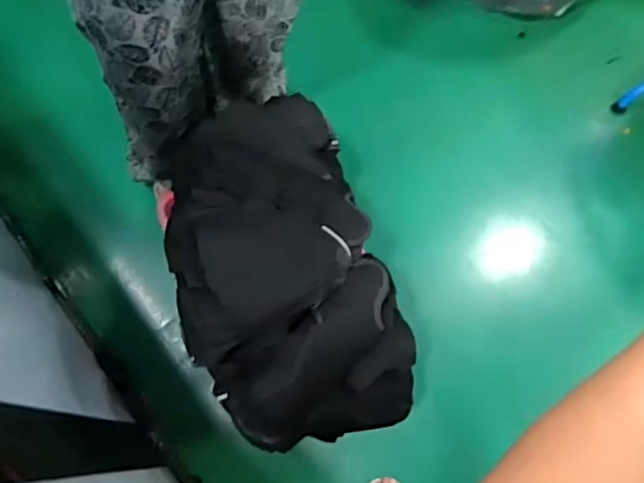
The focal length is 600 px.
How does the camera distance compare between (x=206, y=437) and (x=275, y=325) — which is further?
(x=206, y=437)

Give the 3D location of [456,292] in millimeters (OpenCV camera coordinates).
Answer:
(318, 119, 1426)

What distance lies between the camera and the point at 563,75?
1.491 m

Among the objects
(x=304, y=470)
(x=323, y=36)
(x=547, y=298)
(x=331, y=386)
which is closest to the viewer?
(x=331, y=386)

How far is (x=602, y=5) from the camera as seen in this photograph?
158.9cm

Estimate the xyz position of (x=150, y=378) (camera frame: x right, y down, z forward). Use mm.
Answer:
(-375, 300, 1307)

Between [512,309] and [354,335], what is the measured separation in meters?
0.608

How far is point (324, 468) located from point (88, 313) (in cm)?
63.5

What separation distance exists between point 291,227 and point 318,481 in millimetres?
630

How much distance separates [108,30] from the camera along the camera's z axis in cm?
82.0

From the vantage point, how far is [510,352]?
4.559ft

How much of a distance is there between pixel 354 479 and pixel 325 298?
0.547 m

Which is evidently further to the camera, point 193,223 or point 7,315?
point 7,315

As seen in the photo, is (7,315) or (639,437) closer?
(639,437)

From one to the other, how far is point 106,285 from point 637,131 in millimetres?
1325

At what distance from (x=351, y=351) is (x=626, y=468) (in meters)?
0.643

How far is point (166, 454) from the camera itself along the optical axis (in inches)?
48.72

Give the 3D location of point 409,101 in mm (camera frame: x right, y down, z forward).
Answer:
(216, -345, 1487)

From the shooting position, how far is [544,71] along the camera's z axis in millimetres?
1504

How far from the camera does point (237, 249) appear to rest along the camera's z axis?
2.868 ft

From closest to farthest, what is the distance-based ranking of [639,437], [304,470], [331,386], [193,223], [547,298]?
1. [639,437]
2. [193,223]
3. [331,386]
4. [304,470]
5. [547,298]

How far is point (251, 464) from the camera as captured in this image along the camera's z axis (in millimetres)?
1256

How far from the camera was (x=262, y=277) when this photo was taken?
0.887 m
